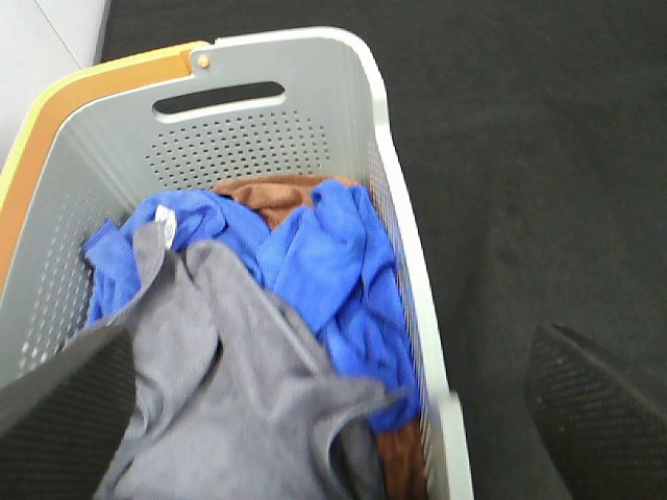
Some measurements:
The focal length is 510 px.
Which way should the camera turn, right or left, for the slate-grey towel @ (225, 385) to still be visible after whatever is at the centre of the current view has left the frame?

left

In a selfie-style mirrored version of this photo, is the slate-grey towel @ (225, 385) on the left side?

no

